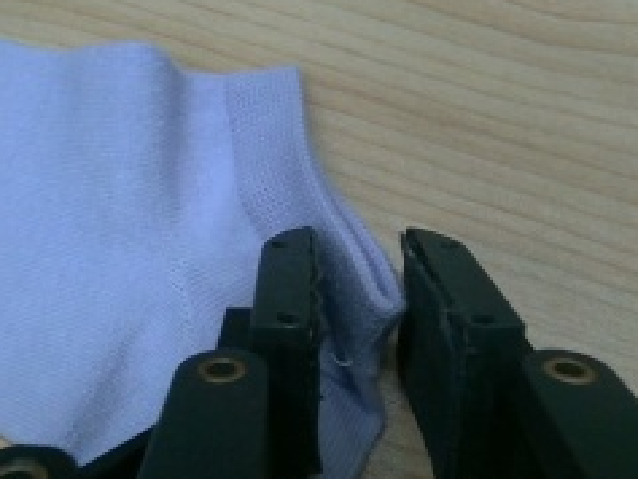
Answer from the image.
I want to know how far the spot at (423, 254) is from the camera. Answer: 0.087 m.
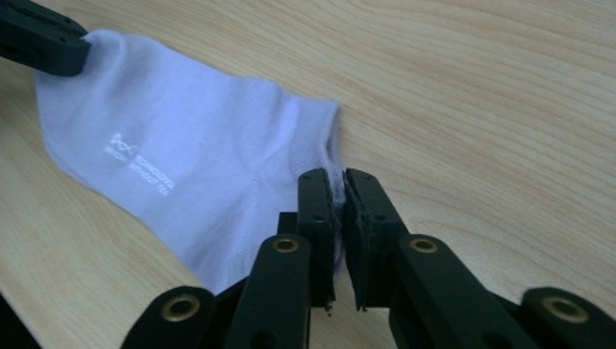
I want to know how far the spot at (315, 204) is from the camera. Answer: 0.084 m.
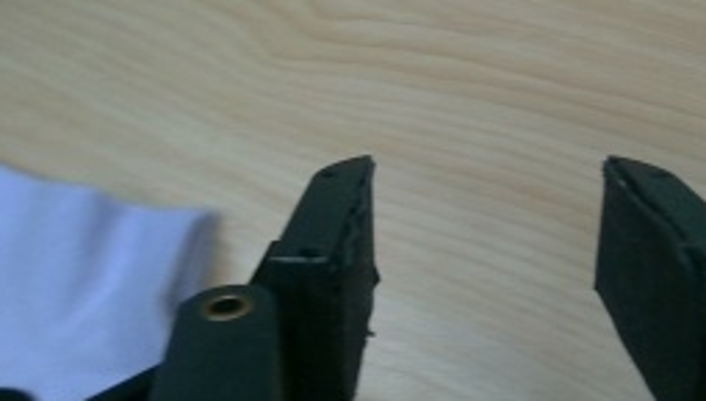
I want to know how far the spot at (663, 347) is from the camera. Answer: 0.075 m.
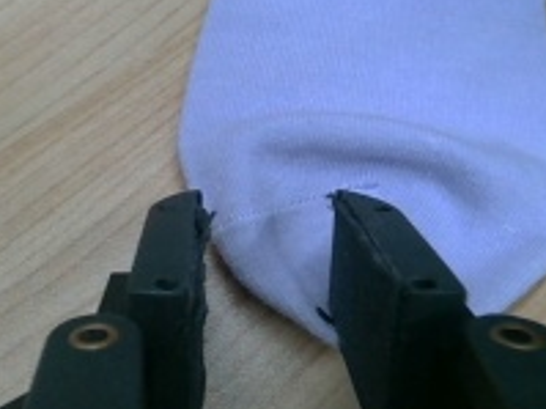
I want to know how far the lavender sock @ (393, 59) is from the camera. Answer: 0.128 m.
